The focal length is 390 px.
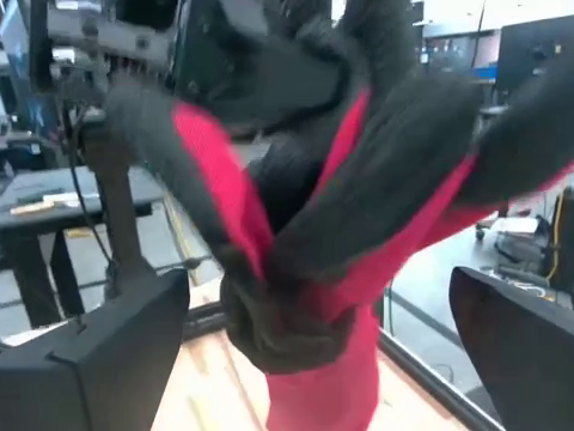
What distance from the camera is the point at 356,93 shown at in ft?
0.412

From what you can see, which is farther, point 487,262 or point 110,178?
point 487,262

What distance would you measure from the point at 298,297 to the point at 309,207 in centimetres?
2.9

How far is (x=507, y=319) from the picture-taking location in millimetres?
82

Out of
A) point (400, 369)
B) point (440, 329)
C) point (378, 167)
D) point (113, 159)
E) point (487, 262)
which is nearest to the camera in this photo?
point (378, 167)

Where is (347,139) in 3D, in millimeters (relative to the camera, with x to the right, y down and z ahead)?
(19, -23, 120)

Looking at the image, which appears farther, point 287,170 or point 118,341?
point 287,170

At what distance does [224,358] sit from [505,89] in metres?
2.685

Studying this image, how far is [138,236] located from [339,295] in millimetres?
562

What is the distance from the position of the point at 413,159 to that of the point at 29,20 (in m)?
0.153

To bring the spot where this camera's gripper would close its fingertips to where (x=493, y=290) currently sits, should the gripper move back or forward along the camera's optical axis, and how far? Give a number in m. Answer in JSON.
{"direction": "back", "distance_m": 0.021}

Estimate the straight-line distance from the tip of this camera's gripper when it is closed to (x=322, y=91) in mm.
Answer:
63

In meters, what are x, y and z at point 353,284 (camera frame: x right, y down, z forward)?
(0.019, 0.019, 0.109)

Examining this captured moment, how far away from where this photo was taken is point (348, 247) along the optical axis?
0.323ft

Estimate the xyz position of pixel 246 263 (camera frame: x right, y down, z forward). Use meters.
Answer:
(-0.011, 0.013, 0.105)

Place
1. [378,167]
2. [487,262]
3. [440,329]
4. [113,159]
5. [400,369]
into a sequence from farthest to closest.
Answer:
[487,262] → [440,329] → [400,369] → [113,159] → [378,167]

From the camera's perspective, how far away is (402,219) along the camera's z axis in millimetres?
94

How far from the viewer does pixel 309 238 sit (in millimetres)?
101

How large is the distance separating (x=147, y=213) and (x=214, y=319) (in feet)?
1.567

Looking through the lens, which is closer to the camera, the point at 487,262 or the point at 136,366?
the point at 136,366

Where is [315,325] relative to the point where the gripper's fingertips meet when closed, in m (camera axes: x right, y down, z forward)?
(-0.001, 0.014, 0.008)

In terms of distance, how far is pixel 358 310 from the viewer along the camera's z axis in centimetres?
12.0

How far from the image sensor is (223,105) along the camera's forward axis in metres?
0.161

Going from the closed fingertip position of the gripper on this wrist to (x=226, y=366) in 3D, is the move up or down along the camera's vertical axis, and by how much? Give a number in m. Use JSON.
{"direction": "down", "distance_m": 0.234}

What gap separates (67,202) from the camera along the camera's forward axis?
1.047 metres

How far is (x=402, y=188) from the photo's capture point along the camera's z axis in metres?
0.091

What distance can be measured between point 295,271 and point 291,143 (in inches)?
1.77
